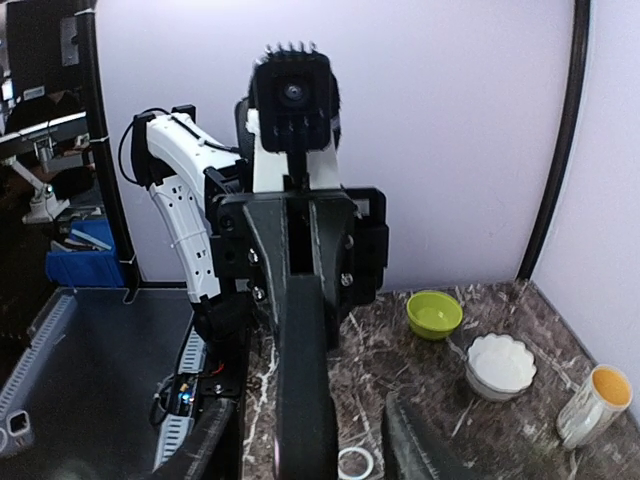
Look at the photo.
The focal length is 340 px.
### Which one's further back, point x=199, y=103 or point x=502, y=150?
Point x=502, y=150

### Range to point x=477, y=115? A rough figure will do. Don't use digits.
Sixty-two centimetres

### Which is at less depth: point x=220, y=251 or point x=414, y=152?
Point x=220, y=251

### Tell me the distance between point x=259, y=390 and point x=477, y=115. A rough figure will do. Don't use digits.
Sixty-seven centimetres

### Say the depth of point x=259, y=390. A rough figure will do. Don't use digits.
Fifty-two centimetres

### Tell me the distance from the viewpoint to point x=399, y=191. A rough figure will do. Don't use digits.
Seventy centimetres

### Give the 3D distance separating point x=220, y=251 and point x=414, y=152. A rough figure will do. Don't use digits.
Fifty-six centimetres

